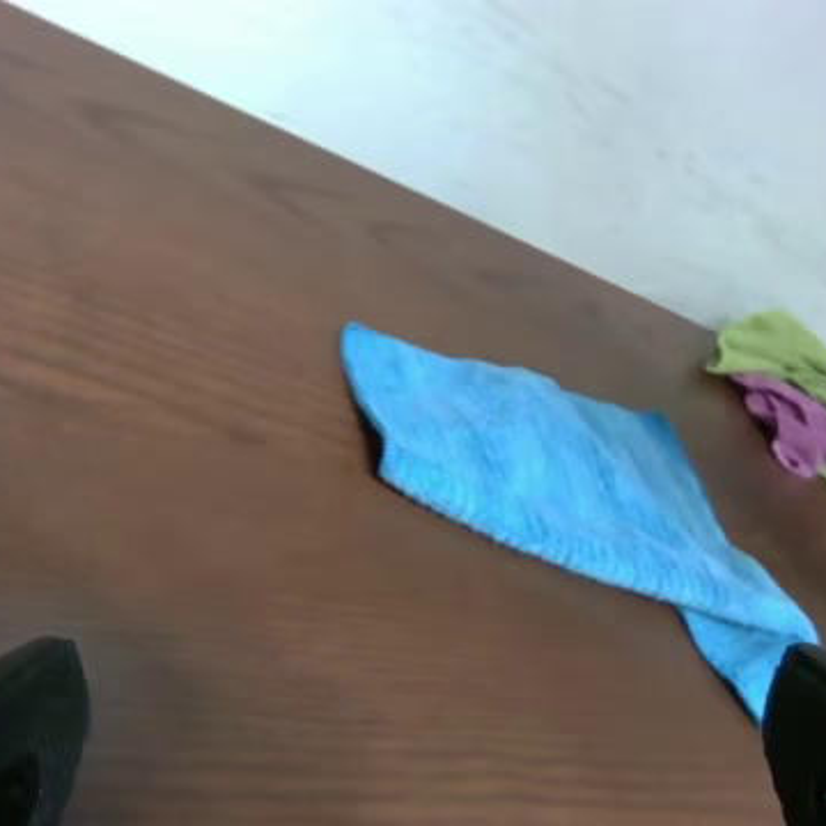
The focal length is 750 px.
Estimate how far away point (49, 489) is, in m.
0.267
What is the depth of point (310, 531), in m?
0.325
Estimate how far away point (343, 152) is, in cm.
65.8
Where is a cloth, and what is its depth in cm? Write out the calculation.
Location: (558, 471)
Opposite edges: (345, 336), (816, 634)
Size in pixels = sqrt((816 - 345)**2 + (634 - 336)**2) = 557 px
Actual size ~ 33.4 cm
Distance = focal length * actual size / size in pixels = 750 * 33.4 / 557 = 45.0 cm
